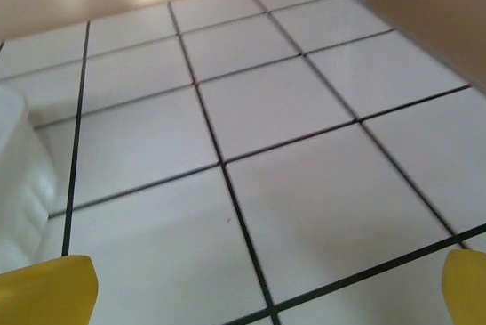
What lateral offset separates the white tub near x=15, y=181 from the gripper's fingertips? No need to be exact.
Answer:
Left: 0.13 metres.
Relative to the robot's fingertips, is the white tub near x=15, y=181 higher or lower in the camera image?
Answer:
Higher.
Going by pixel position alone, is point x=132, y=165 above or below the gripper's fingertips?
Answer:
Above.
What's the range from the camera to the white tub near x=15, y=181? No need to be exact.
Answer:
0.18 metres.
